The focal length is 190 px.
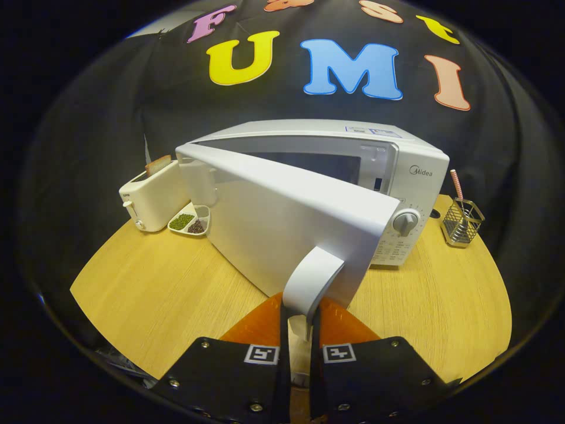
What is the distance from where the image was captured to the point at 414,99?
426 millimetres

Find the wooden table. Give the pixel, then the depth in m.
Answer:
(153, 288), 0.315 m

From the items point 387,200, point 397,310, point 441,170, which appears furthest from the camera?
point 397,310

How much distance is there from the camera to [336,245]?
10.2 cm

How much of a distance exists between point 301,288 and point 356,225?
2.02 inches

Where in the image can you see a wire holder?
[461, 223]

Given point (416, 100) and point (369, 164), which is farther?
point (416, 100)

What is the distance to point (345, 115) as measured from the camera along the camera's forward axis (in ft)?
1.84

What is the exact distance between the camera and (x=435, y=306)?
212mm

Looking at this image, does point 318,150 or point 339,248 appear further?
point 318,150

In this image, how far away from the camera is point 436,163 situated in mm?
172

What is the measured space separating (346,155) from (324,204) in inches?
7.18

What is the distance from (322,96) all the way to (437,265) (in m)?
0.66

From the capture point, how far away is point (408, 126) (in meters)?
0.50

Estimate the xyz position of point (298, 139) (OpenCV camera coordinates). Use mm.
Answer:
(19, -109, 235)

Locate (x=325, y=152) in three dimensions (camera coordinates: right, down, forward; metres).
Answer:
(0.055, -0.089, 0.236)

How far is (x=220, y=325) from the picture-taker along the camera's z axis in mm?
248

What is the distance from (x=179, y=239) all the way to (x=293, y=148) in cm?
39.3

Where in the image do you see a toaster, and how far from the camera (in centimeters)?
[153, 196], 45.0 centimeters

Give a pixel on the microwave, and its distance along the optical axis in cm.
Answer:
(390, 170), 20.4 cm

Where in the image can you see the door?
(295,218)

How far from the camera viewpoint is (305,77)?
1.660ft
